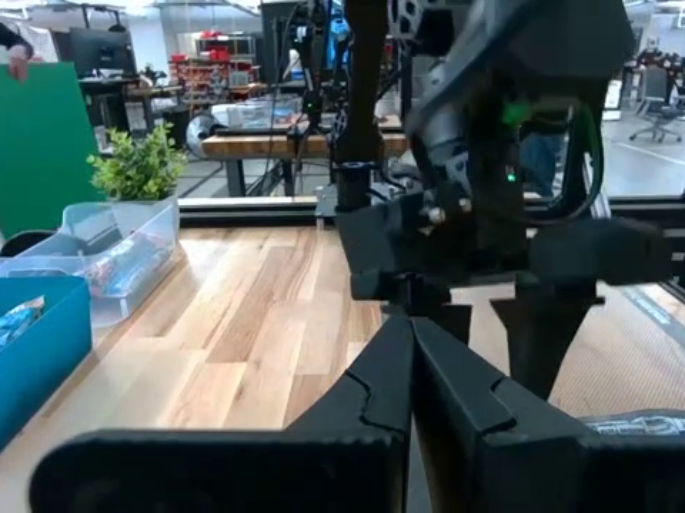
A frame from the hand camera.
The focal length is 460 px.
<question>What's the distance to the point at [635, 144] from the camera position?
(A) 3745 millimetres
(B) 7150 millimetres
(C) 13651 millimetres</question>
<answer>(A)</answer>
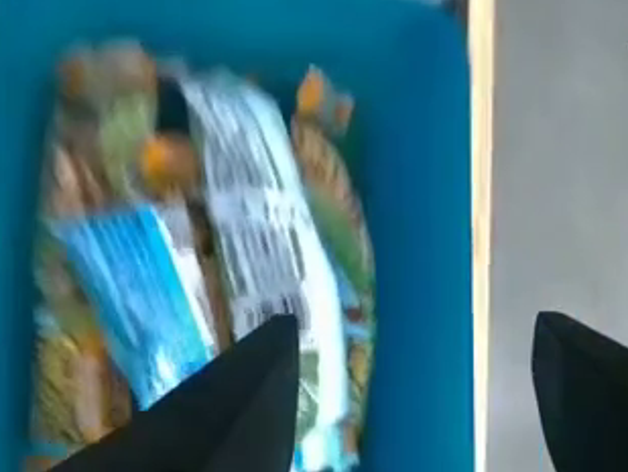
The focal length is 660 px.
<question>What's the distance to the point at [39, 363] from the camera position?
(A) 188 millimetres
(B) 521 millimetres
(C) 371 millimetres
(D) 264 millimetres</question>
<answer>(A)</answer>
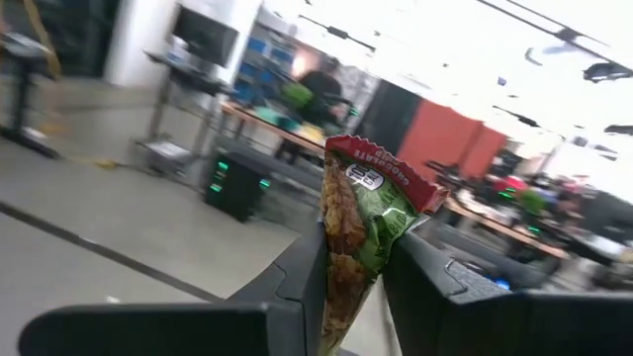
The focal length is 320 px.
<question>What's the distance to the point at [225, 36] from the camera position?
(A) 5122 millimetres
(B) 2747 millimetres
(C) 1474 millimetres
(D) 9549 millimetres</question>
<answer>(B)</answer>
